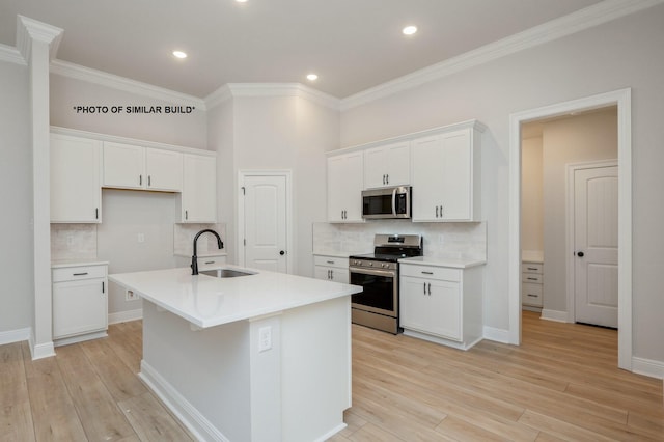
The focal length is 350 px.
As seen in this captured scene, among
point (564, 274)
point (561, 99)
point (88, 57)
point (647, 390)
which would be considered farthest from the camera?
point (564, 274)

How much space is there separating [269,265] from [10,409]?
2.85 m

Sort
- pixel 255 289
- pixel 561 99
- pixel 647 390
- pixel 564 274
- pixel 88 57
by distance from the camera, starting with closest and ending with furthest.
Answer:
pixel 255 289 < pixel 647 390 < pixel 561 99 < pixel 88 57 < pixel 564 274

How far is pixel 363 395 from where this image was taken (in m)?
2.60

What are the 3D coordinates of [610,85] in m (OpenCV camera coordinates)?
(2.47, -1.20, 3.08)

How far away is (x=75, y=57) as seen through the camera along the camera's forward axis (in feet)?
13.0

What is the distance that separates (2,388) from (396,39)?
4.68 m

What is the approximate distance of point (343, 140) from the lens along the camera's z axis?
5504 millimetres

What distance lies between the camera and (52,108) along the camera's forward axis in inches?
162

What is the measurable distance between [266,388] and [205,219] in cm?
374

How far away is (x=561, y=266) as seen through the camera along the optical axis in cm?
473

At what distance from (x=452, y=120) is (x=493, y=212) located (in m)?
1.20

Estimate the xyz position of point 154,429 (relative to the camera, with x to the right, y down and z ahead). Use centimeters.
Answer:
(-113, 132, 220)

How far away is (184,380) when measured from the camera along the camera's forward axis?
2.35 meters

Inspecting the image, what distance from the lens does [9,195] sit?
12.3 feet

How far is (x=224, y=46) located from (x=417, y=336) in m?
3.85

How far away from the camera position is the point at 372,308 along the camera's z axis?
4246mm

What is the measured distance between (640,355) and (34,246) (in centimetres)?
558

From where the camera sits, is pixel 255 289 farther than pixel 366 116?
No

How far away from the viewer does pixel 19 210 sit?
3807mm

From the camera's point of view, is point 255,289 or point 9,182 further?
point 9,182

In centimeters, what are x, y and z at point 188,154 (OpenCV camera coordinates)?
(-204, -95, 493)

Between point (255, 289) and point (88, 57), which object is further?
point (88, 57)
